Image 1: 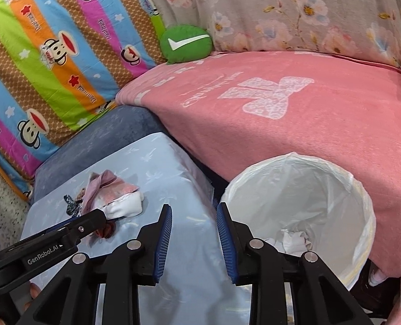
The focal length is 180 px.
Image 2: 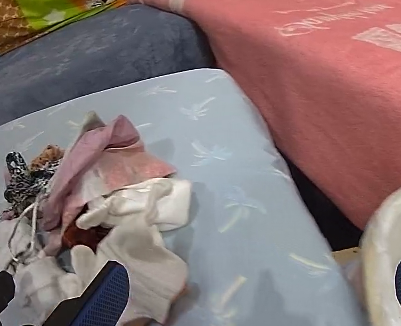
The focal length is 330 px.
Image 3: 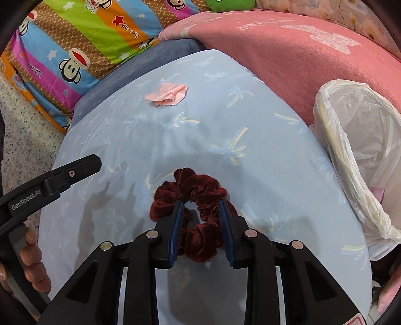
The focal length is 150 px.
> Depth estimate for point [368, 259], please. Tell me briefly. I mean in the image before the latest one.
210 millimeters.
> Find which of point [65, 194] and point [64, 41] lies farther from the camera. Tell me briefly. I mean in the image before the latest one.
Point [64, 41] is the more distant one.
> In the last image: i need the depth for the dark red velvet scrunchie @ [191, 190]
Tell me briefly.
Somewhere near 131 millimeters.
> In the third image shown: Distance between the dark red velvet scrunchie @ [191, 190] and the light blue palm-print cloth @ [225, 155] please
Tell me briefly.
Around 54 millimeters, point to point.
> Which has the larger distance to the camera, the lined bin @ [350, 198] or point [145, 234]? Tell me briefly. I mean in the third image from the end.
The lined bin @ [350, 198] is further away.
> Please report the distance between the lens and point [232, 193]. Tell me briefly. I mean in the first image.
Roughly 287 millimeters.
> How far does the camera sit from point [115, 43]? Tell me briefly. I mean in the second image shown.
That's 706 millimeters.
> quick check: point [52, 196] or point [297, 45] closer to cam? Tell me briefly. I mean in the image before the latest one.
That would be point [52, 196].
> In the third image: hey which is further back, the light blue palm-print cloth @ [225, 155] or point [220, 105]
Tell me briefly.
That would be point [220, 105].
